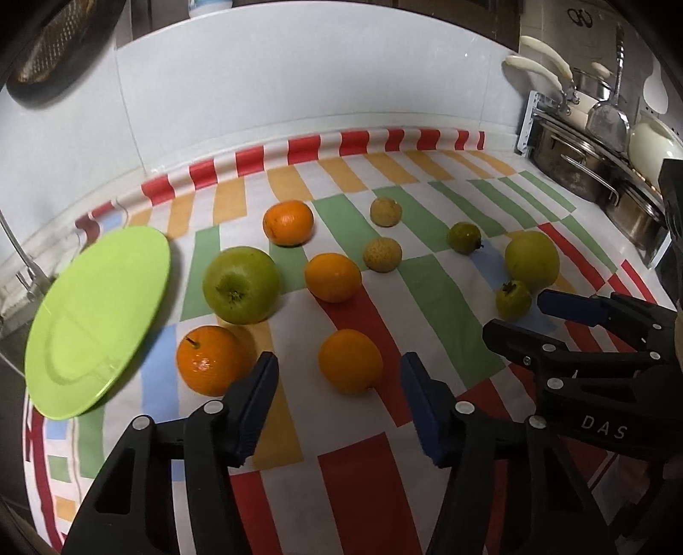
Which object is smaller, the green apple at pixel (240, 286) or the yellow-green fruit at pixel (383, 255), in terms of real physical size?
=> yellow-green fruit
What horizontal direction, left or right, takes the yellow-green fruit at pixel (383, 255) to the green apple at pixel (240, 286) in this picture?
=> left
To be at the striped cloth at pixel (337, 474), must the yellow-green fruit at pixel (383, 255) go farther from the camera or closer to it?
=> closer
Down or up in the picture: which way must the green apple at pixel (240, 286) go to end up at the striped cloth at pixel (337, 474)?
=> down
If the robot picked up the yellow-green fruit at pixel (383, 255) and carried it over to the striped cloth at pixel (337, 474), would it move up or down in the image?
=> down
